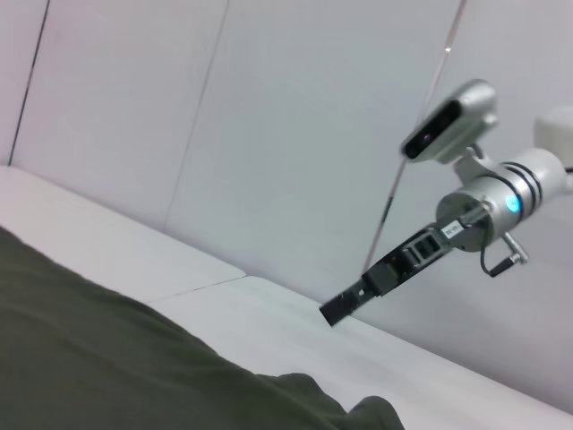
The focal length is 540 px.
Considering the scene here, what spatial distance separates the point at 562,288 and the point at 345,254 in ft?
0.998

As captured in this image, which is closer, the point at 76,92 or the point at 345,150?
the point at 345,150

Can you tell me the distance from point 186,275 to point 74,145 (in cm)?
41.0

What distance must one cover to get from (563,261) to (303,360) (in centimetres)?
38.9

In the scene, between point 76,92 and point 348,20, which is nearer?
point 348,20

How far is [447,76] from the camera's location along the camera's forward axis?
30.53 inches

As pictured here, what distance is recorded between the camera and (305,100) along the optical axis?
0.858 m

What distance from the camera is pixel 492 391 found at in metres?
0.726

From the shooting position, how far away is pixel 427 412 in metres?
0.601

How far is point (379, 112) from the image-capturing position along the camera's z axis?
81.6 centimetres

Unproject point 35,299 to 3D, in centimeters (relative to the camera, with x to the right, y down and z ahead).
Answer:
(-25.0, 8.3, 56.1)

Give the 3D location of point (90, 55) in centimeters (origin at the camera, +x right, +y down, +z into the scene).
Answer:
(-34.6, -29.6, 100.4)

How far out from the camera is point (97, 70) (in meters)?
1.001

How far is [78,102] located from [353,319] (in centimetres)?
63.9

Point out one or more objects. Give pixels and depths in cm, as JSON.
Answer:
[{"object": "pale wall", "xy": [269, 117], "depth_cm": 88.4}, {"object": "shirt", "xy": [117, 359], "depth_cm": 49.7}]

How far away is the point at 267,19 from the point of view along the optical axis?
34.31 inches

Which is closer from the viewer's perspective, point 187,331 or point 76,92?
point 187,331

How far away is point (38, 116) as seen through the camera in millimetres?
1060
